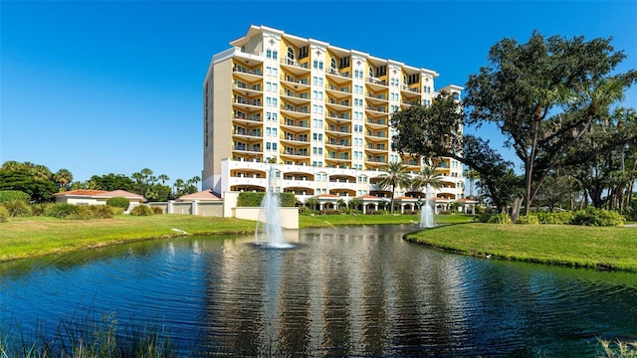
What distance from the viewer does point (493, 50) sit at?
2809 cm

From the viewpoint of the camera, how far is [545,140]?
1145 inches

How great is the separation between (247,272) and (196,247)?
10724 mm

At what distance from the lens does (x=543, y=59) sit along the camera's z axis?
85.5ft

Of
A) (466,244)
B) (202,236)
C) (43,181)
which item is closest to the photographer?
(466,244)

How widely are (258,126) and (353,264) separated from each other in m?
60.7

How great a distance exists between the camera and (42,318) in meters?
9.24

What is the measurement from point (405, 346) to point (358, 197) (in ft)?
234

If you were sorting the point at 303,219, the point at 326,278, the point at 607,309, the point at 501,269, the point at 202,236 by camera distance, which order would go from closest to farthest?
the point at 607,309 → the point at 326,278 → the point at 501,269 → the point at 202,236 → the point at 303,219

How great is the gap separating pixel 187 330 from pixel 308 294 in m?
4.50

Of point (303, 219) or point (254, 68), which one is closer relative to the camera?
point (303, 219)

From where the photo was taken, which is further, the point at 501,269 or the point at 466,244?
the point at 466,244

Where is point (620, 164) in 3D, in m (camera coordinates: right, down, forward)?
(35.69, -1.71, 40.66)

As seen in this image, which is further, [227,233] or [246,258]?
[227,233]

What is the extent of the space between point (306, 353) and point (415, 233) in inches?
1080

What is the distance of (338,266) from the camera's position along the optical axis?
17703 millimetres

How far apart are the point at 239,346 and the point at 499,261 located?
17416mm

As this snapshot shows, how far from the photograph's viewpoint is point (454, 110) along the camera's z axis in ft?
106

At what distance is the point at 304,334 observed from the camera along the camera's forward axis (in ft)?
27.9

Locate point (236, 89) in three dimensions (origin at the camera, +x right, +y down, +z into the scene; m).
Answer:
(-16.94, -18.59, 71.00)

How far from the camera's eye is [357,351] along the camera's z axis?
7.63 meters

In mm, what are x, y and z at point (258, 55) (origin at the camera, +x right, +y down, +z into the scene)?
(-12972, -26695, 74125)

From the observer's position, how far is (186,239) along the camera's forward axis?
30109 mm
